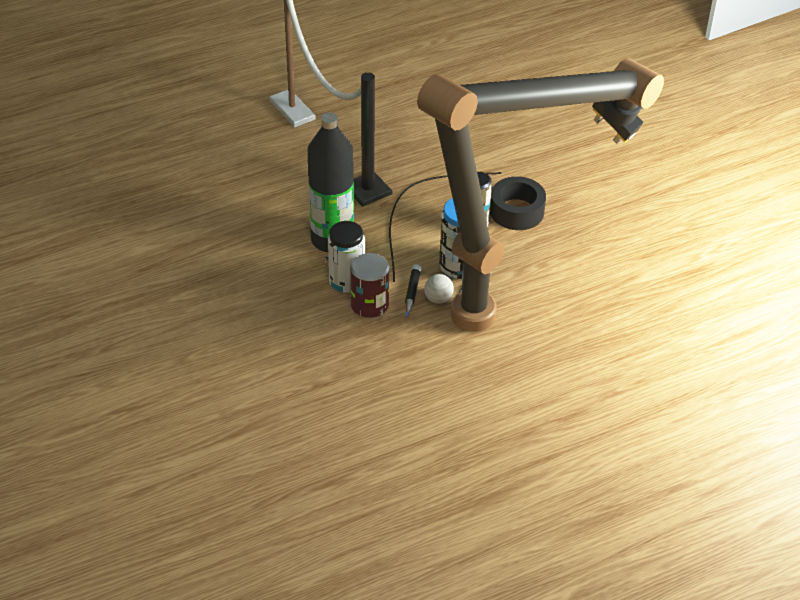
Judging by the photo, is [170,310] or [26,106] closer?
[170,310]

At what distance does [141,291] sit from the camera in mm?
2852

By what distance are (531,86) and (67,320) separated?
101.1cm

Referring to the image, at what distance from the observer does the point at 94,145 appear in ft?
10.347

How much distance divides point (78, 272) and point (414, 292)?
2.184ft

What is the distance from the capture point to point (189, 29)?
3452 millimetres

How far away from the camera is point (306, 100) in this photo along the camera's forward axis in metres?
3.272

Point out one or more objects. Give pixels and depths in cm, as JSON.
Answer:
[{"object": "jar", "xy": [343, 252], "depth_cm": 277.1}]

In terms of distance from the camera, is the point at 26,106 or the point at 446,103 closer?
the point at 446,103

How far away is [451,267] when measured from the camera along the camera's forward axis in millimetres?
2864

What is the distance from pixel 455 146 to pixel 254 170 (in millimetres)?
814

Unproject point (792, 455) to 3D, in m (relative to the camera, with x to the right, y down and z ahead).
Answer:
(0.697, 0.276, 2.594)

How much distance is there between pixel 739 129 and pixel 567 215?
1.620 ft

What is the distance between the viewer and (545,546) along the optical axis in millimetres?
2452

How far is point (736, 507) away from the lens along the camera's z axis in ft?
8.247

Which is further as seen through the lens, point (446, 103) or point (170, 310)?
point (170, 310)

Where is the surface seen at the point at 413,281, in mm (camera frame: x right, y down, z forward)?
(26, -36, 2856)

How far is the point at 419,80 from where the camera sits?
332.9 cm
